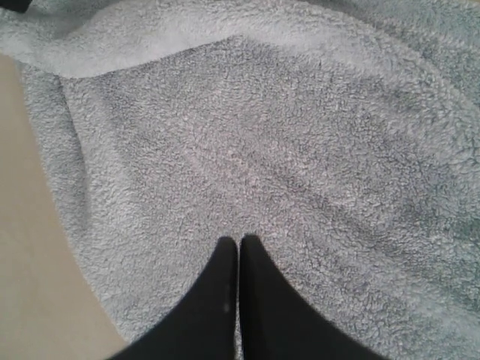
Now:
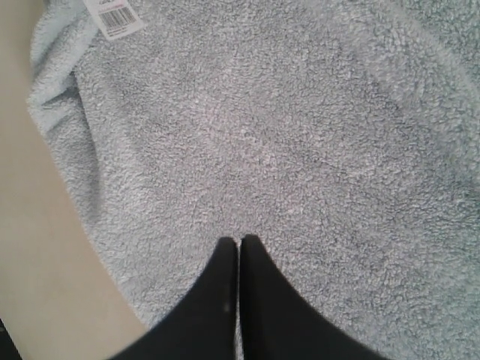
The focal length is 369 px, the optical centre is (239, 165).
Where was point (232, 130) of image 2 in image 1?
[220, 149]
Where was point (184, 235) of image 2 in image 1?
[170, 252]
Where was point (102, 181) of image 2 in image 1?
[88, 195]
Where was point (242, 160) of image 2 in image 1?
[227, 181]
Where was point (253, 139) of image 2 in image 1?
[240, 160]
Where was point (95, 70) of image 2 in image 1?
[85, 80]
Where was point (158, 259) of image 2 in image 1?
[143, 276]
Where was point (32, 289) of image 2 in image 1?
[13, 303]
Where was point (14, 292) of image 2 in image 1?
out of view
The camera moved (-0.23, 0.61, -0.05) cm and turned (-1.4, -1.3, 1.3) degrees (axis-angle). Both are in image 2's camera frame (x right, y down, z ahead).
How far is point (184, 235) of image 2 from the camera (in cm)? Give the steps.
Same point in image 1: (170, 252)
Lens distortion: small
With the camera's turn undone = (170, 252) rotated by (1.4, 1.3, -1.3) degrees = (181, 244)
Shift in y = 244 - 235 = 9 px, too small to triangulate
Depth ~ 25.6 cm
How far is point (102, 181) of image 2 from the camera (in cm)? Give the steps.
Same point in image 1: (88, 195)
Lens distortion: small
With the camera's turn undone = (88, 195) rotated by (1.4, 1.3, -1.3) degrees = (99, 189)
Shift in y = 189 - 181 = 8 px, too small to triangulate
Depth ~ 29.0 cm
